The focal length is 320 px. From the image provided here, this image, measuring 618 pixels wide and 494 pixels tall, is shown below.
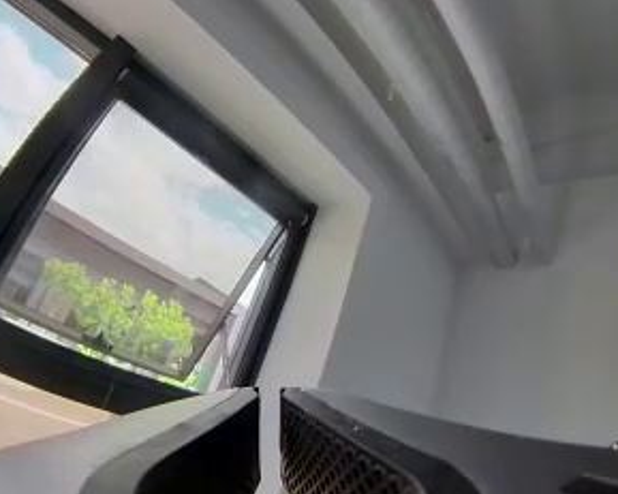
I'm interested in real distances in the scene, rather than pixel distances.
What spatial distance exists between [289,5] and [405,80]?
0.410m

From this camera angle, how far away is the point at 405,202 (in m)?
1.386

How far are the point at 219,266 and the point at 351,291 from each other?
0.473m

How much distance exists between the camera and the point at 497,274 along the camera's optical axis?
1.747 m

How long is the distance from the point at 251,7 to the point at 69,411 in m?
1.293

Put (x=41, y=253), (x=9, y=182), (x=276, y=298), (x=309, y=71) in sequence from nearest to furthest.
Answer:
(x=9, y=182) < (x=41, y=253) < (x=309, y=71) < (x=276, y=298)

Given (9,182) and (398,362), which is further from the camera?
(398,362)

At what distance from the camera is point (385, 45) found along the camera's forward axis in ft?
2.702

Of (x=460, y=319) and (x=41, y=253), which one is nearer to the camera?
(x=41, y=253)

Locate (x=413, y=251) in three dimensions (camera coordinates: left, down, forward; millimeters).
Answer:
(-465, 20, 1419)

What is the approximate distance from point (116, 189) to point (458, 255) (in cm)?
172.7

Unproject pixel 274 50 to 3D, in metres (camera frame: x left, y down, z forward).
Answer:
(0.090, -0.586, 0.862)

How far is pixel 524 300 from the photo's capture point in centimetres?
157.2

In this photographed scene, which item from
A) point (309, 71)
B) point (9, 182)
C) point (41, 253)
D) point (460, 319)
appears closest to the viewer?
point (9, 182)

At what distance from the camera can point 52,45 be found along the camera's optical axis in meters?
0.683

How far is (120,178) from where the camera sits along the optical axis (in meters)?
0.869

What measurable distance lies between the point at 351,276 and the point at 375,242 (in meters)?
0.194

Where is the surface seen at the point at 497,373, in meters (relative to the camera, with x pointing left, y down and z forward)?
(-0.949, 0.628, 1.480)

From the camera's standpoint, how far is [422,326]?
4.806ft

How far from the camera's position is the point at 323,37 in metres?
0.879

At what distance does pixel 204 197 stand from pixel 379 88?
70.5 centimetres

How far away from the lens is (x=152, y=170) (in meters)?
0.946

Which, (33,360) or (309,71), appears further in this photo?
(309,71)
